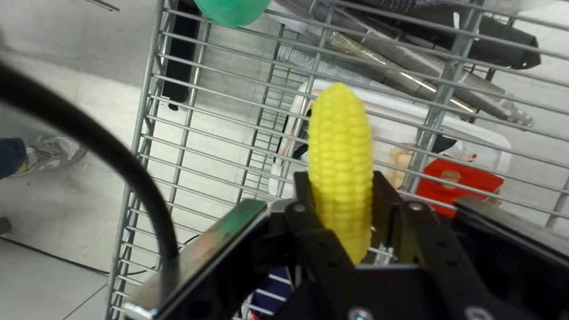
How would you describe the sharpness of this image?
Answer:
The image is somewhat soft and grainy, with the black cable at the left edge appearing blurred.
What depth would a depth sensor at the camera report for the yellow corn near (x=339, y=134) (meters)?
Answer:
Approx. 0.146m.
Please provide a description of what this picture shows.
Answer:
A black gripper holds a yellow toy-like ear of corn above a wire rack containing assorted items, with a pale floor and part of a person's shoe visible at the left.
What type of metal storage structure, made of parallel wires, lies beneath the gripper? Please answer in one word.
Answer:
Rack
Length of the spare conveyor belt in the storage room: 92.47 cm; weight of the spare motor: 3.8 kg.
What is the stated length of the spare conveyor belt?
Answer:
92.47 cm
